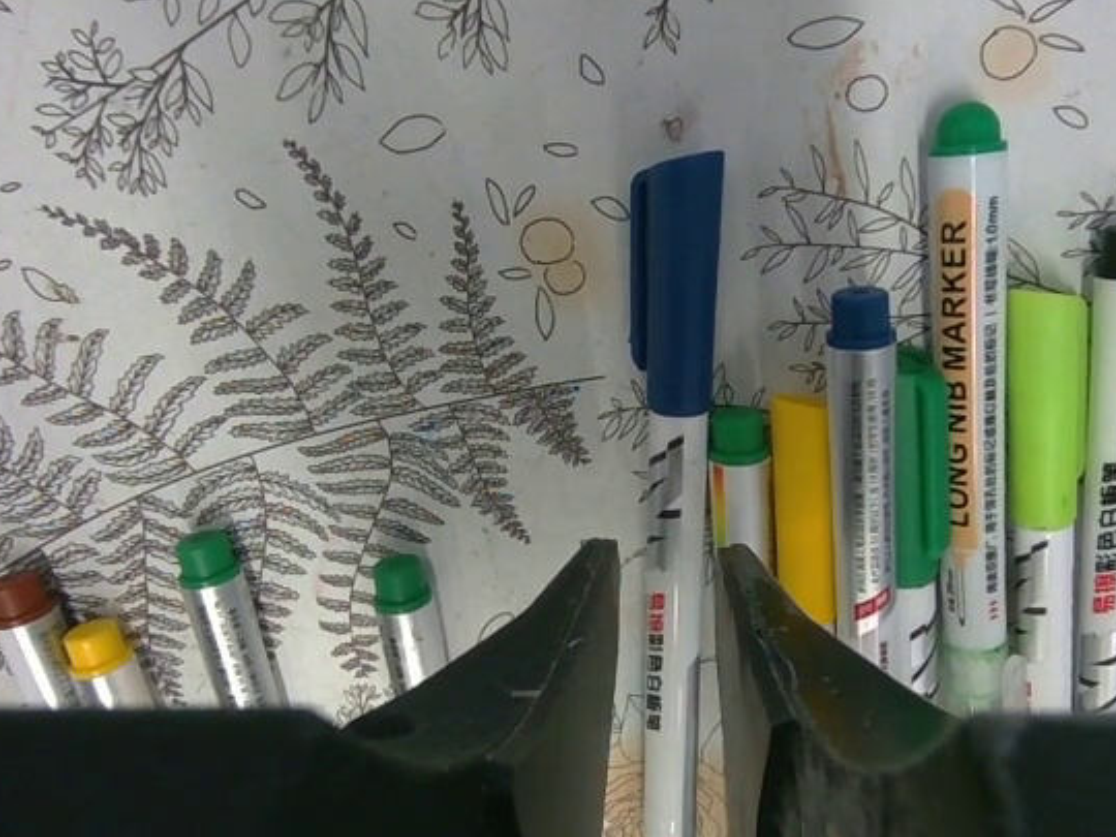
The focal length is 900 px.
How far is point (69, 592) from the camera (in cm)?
17.0
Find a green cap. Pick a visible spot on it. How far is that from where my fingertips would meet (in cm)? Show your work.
Where the fingertips would meet: pixel (667, 562), depth ≈ 14.9 cm
Green cap: pixel (1044, 317), depth ≈ 14.1 cm
Forward = object depth - fingertip depth = 14.1 - 14.9 = -0.8 cm
Right of the fingertips ≈ 6.0 cm
Down from the fingertips ≈ -4.0 cm
Total distance = √(forward² + right² + down²) = √((-0.8)² + 6.0² + (-4.0)²) = 7.3 cm
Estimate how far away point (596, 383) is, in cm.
15.6
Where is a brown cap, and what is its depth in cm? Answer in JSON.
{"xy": [15, 596], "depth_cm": 16.3}
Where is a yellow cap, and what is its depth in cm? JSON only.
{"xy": [800, 412], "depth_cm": 14.9}
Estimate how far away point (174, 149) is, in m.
0.143
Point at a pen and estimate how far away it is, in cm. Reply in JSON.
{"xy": [672, 195], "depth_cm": 13.0}
